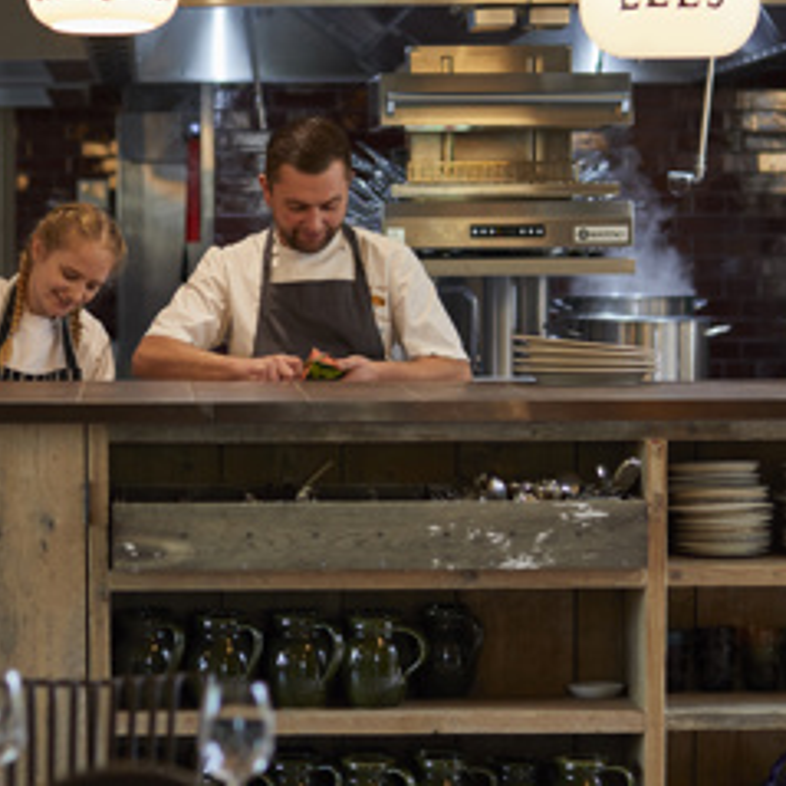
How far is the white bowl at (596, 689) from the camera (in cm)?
388.9
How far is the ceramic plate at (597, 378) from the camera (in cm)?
405.9
